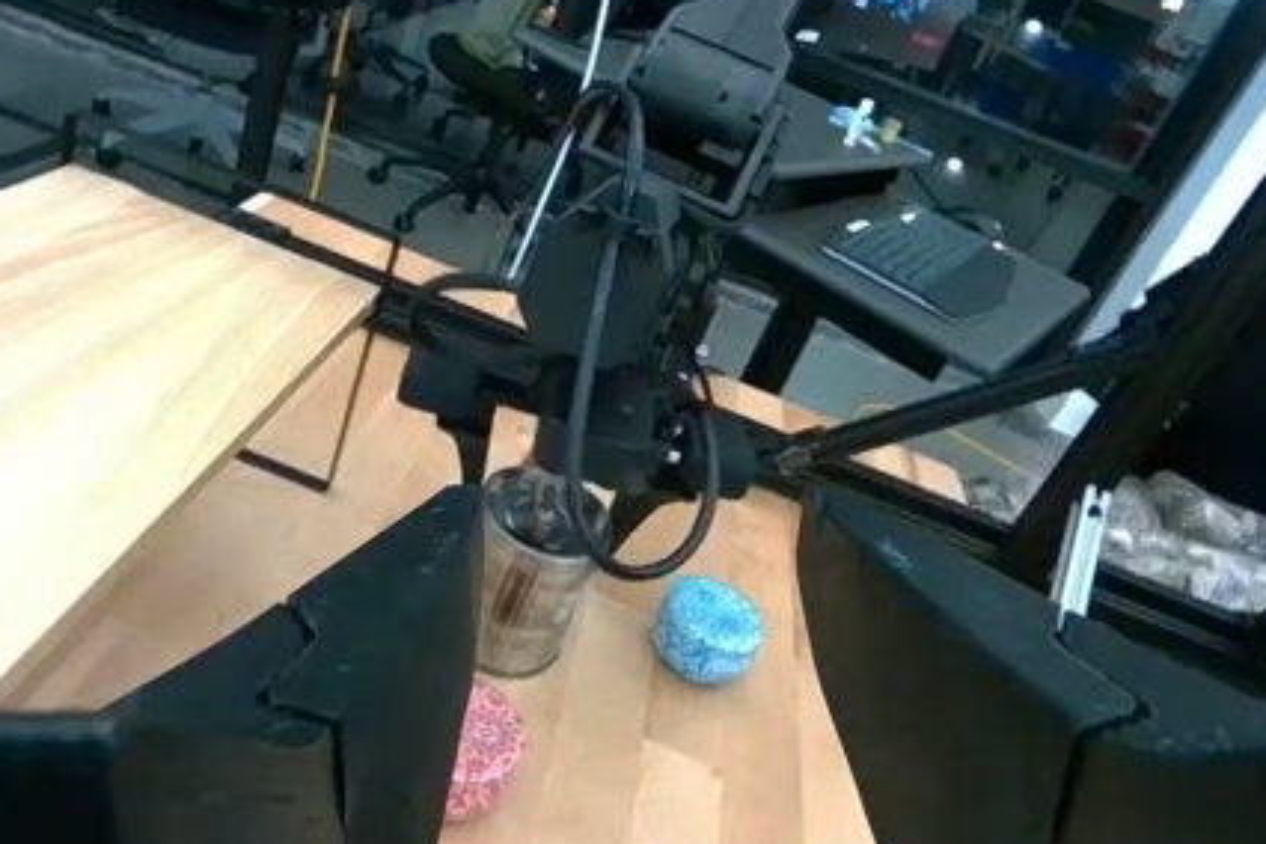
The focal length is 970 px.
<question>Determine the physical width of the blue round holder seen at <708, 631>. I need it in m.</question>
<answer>0.059 m.</answer>
